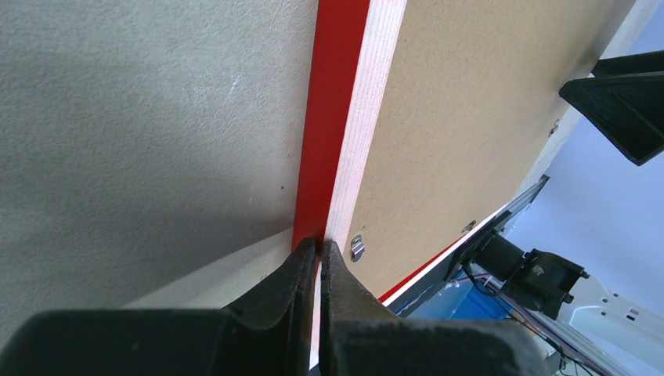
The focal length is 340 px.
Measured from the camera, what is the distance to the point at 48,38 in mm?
64

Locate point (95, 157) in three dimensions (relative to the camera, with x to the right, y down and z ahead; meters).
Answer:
(-0.059, -0.008, 0.081)

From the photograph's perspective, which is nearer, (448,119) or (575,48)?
(448,119)

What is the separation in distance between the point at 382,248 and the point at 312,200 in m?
0.10

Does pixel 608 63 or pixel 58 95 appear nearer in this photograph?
pixel 58 95

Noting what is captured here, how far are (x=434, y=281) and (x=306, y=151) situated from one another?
0.42 m

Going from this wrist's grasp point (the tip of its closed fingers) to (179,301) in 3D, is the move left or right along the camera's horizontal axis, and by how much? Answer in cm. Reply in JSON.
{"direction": "left", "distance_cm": 5.4}

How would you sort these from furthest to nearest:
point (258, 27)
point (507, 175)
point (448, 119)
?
point (507, 175) > point (448, 119) > point (258, 27)

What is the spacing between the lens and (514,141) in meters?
0.31

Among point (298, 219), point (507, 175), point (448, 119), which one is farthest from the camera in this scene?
point (507, 175)

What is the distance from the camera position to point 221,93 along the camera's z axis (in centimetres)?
9.4

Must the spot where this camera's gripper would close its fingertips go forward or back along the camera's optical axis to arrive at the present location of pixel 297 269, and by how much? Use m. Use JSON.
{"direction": "back", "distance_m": 0.044}

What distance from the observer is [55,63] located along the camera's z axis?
6.6cm

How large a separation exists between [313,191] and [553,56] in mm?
246

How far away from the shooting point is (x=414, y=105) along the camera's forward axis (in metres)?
0.16

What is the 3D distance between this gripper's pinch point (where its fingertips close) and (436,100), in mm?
93

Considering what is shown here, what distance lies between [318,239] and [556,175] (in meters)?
0.76

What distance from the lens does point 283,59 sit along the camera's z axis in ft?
0.33

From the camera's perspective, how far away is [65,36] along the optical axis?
0.07 metres

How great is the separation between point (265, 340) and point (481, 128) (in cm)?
23.2

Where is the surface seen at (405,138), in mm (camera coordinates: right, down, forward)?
(34, -26, 168)

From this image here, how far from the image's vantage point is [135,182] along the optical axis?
0.302ft

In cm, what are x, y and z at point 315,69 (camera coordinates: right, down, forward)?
(-0.7, -4.0, 11.1)

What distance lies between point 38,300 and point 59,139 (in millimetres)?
50

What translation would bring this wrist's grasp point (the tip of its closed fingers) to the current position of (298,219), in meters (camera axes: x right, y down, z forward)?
(-0.009, -0.011, 0.003)

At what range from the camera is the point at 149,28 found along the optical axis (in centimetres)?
7.4

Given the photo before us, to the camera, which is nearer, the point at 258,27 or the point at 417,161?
the point at 258,27
